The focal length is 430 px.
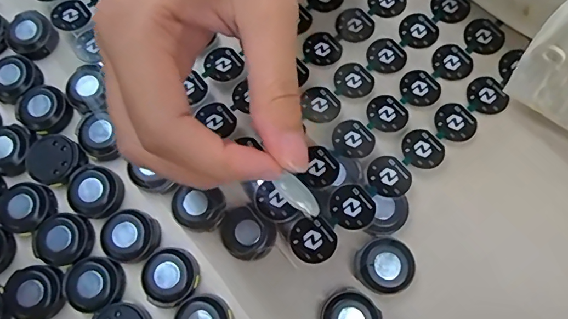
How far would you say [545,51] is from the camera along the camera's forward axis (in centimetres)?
20.8

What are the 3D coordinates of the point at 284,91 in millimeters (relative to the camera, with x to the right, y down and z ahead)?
(0, -25, 156)

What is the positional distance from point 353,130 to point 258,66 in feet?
0.35

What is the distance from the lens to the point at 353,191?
0.23 metres

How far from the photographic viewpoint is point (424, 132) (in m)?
0.25

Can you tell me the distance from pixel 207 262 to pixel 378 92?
0.461ft

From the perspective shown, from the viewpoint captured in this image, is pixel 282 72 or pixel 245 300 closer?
pixel 282 72

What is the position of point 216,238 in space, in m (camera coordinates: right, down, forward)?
(-0.038, 0.045, 0.244)

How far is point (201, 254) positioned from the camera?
0.792 feet

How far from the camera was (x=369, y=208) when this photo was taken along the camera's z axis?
231 mm

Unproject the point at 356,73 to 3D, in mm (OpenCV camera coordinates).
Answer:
(44, -52, 263)

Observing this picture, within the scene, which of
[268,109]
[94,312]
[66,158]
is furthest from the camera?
[66,158]

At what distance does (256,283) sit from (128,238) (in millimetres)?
74

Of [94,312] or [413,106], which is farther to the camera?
[413,106]

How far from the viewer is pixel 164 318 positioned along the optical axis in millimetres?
234

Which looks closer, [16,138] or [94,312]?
[94,312]

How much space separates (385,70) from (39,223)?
0.22 metres

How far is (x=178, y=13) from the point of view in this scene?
145mm

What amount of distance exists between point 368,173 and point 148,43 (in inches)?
5.57

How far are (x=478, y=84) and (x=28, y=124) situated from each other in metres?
0.27

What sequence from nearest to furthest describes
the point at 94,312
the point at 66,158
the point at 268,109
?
the point at 268,109 < the point at 94,312 < the point at 66,158

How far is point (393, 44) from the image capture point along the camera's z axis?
0.27 meters

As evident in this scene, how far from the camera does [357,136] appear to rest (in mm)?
246
